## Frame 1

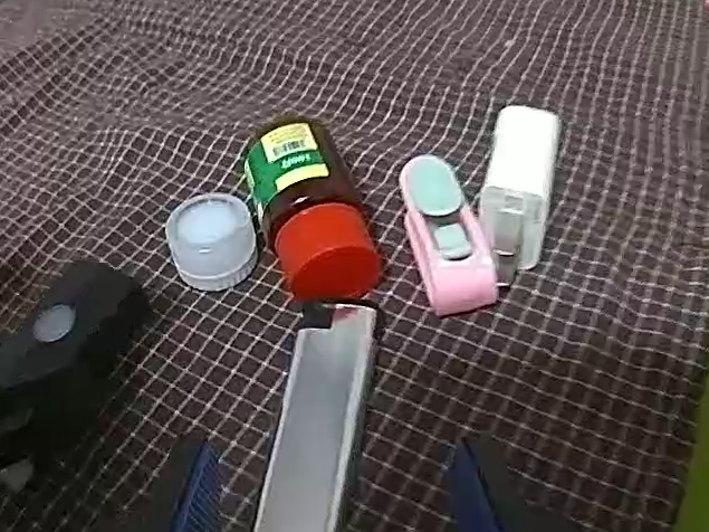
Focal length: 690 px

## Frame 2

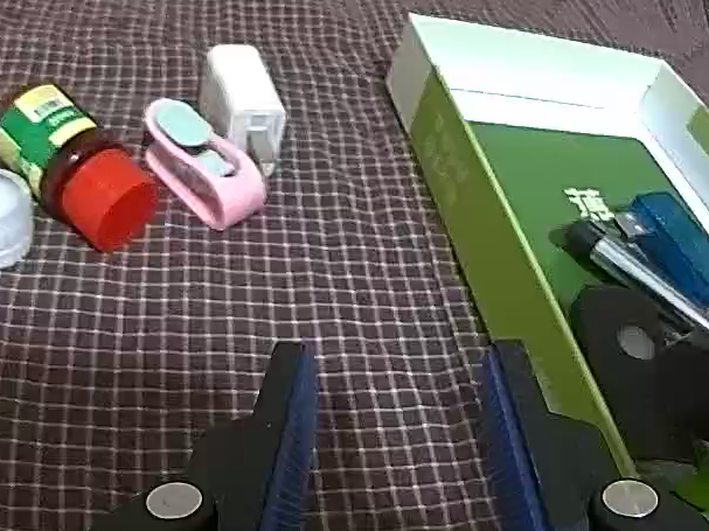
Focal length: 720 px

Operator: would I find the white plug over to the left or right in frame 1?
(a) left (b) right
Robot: (b) right
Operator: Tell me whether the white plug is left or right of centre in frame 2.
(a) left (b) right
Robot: (a) left
